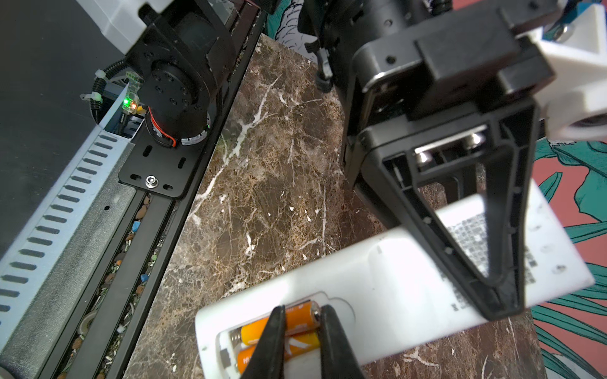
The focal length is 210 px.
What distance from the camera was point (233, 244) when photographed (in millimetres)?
276

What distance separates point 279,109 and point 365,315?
13.78 inches

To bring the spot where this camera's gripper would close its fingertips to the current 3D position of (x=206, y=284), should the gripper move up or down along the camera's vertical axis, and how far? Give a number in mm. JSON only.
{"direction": "down", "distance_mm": 47}

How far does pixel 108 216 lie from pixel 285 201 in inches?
8.25

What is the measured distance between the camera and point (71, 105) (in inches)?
10.06

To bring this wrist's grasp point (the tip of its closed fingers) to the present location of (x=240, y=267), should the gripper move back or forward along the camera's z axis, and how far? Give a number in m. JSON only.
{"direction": "forward", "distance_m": 0.177}

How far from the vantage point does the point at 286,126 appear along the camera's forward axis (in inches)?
14.69

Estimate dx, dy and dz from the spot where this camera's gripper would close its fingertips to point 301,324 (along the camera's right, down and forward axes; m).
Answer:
(0.001, 0.005, 0.004)

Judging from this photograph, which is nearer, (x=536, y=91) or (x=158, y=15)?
(x=536, y=91)

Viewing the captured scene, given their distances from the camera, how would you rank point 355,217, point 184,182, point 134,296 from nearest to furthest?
point 134,296 < point 184,182 < point 355,217

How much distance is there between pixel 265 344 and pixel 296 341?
38mm

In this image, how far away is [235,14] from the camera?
41.7 cm

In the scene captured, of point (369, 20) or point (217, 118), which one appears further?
point (217, 118)

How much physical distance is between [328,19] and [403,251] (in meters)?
0.122

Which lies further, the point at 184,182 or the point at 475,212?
the point at 184,182

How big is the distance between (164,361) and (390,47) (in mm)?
301

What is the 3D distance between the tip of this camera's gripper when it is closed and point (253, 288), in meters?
0.031

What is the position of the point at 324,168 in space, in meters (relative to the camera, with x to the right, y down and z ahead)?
(0.041, -0.045, 0.375)

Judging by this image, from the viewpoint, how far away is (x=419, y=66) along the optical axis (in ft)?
0.229

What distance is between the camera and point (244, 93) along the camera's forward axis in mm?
362

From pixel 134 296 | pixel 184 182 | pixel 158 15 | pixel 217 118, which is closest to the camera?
pixel 158 15

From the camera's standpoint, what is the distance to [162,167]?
0.265 meters

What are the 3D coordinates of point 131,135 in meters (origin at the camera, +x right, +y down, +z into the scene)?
(-0.221, -0.074, 0.276)

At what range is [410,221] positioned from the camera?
0.091 meters

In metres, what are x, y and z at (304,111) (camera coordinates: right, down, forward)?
(0.007, -0.150, 0.402)

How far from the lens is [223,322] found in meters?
0.108
